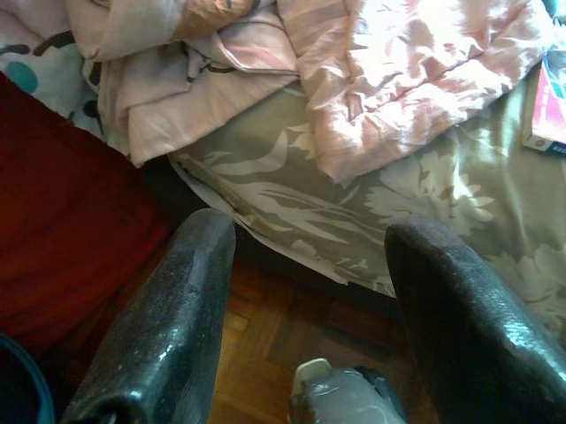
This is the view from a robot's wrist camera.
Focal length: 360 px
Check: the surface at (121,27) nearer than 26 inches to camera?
Yep
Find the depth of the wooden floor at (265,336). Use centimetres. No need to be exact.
The wooden floor at (265,336) has a depth from the camera of 67 centimetres.
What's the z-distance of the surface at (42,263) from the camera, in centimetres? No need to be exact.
The z-distance from the camera to the surface at (42,263) is 51 centimetres.
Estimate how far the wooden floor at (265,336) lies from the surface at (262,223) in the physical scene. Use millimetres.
The real-world distance between the surface at (262,223) and the wooden floor at (265,336) is approximately 308 millimetres.
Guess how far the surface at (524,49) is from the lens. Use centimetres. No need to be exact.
The range from the camera to the surface at (524,49) is 30 centimetres.
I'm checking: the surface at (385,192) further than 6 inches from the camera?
Yep
